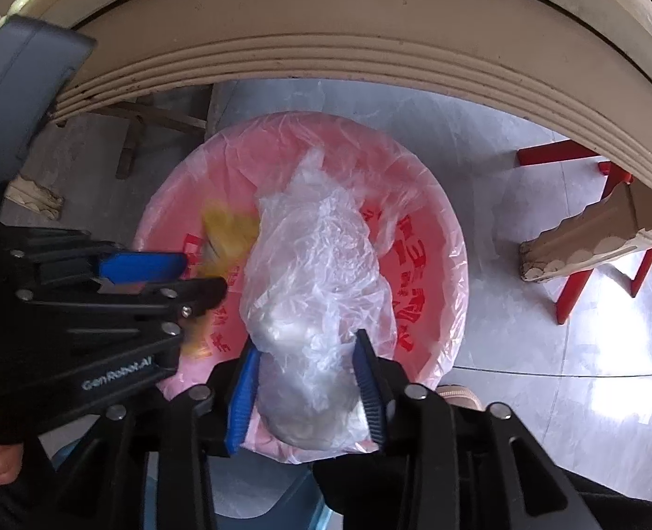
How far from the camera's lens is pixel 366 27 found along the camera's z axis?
9.2 centimetres

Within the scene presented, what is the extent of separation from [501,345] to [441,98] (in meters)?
0.52

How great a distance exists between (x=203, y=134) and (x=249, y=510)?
747 millimetres

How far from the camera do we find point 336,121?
20.6cm

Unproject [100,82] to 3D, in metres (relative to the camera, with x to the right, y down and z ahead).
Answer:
(-0.151, -0.125, 0.119)

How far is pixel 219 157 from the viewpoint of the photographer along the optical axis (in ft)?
0.72

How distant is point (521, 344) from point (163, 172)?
0.78 m

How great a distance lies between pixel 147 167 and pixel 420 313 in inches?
24.64

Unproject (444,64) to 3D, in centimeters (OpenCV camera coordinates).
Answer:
(5.8, -9.5, 10.4)

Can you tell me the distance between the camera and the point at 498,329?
1.385 ft

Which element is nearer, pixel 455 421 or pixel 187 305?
pixel 455 421

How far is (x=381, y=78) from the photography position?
0.408 feet

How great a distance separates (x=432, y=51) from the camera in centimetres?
9.8

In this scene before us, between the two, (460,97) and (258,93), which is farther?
(258,93)

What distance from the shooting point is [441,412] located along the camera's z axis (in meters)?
0.07

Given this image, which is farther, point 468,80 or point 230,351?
point 230,351

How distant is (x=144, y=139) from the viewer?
0.55 meters
